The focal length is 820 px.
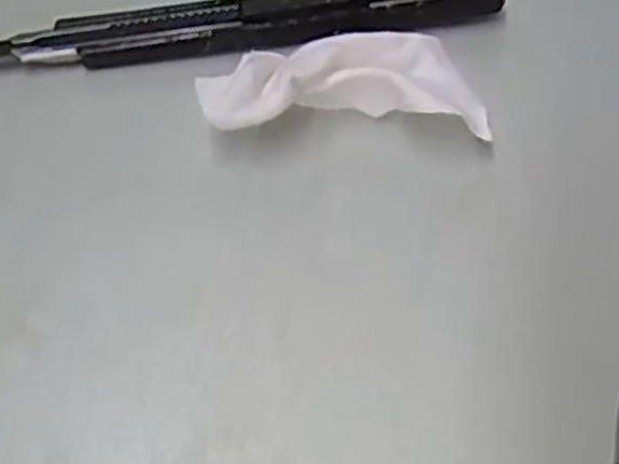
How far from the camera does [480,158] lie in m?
0.21

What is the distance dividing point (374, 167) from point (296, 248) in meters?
0.03

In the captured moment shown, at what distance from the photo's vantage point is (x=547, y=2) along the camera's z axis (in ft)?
0.77

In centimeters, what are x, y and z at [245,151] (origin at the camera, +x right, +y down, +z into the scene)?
(-1.6, -2.1, 20.9)

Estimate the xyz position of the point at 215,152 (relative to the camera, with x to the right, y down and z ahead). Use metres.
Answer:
(-0.024, -0.020, 0.208)

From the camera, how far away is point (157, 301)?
18.6cm

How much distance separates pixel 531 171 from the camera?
20.7 cm

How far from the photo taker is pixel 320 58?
8.00 inches

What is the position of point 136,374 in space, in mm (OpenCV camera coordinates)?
(-37, 30, 176)

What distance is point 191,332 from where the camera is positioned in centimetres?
18.2

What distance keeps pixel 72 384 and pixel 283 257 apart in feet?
0.18

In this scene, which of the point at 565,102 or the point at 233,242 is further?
the point at 565,102

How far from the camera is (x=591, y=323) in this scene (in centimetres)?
18.0

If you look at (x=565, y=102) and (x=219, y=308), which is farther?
(x=565, y=102)

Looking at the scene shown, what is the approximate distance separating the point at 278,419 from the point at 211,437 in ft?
0.05

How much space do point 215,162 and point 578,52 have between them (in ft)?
0.35

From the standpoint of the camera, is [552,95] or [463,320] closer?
[463,320]

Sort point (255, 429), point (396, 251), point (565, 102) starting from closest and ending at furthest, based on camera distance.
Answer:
1. point (255, 429)
2. point (396, 251)
3. point (565, 102)

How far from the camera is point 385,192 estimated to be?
20.2 centimetres

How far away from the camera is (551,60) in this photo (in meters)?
0.23

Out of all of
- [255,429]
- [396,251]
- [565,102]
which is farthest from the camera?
[565,102]

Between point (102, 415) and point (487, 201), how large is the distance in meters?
0.10

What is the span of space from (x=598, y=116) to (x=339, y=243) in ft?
0.27
